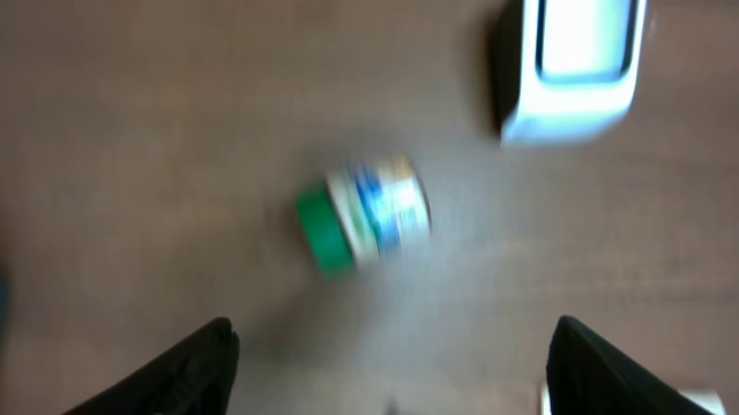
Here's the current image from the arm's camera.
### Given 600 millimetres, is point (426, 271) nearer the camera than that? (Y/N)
Y

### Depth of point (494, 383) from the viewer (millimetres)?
312 millimetres

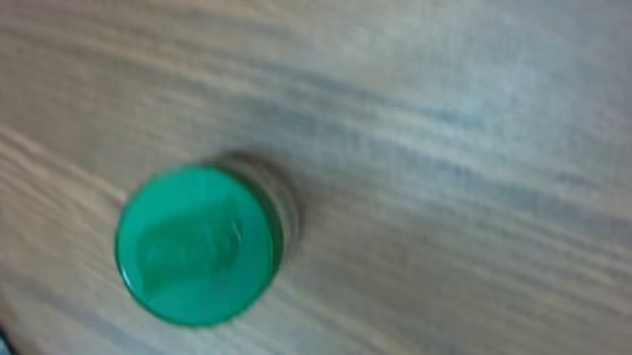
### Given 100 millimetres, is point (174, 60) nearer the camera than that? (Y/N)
N

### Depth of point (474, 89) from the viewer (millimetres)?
287 millimetres

